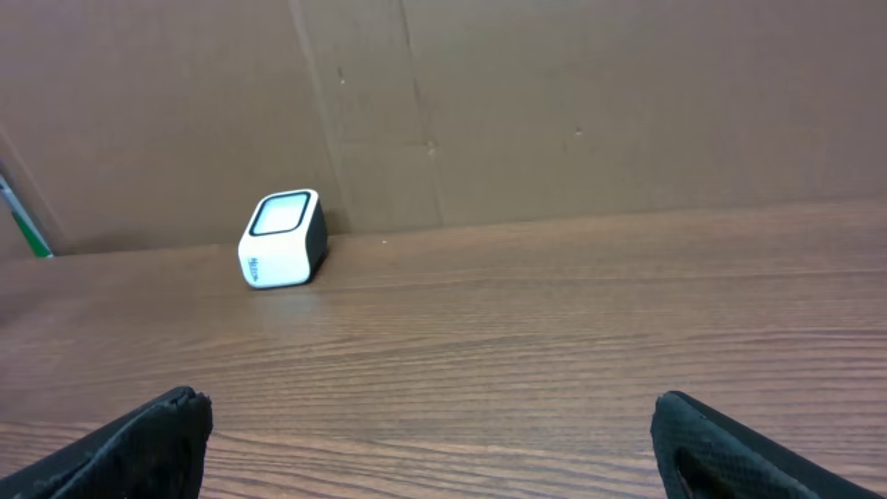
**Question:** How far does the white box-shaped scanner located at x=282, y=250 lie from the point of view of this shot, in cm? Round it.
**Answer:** around 55 centimetres

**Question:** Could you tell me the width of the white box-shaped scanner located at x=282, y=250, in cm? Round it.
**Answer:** around 11 centimetres

